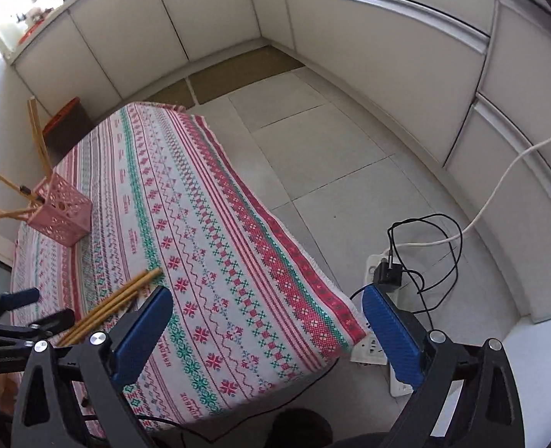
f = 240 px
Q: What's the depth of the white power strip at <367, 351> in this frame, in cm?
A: 36
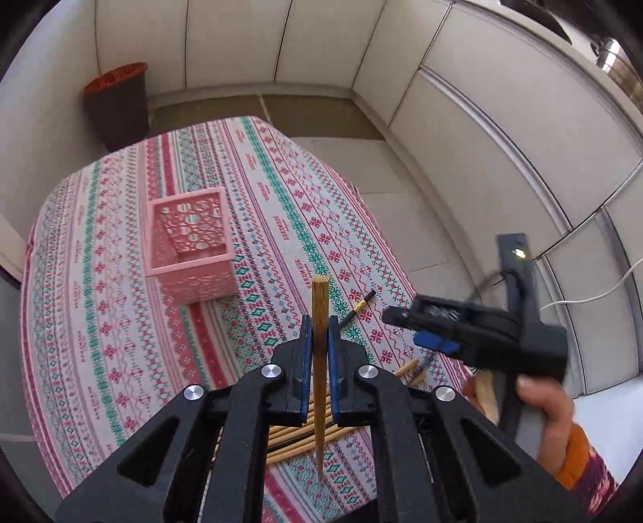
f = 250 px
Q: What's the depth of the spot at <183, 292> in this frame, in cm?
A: 21
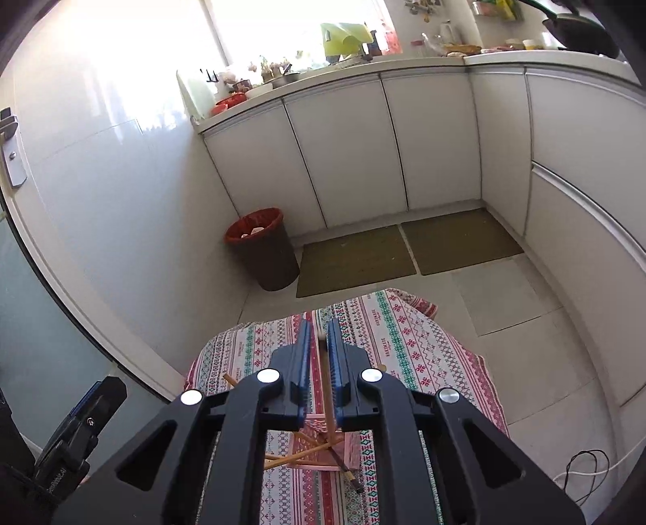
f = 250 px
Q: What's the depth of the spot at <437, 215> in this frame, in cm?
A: 113
